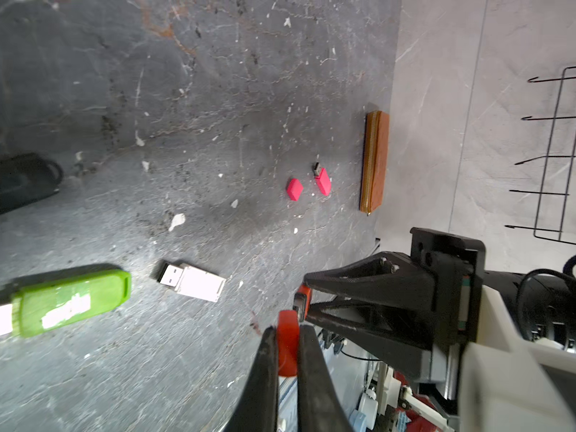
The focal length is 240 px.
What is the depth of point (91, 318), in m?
0.125
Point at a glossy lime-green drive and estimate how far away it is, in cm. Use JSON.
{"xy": [49, 305], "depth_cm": 10.4}
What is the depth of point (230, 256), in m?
0.207
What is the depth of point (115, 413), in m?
0.141
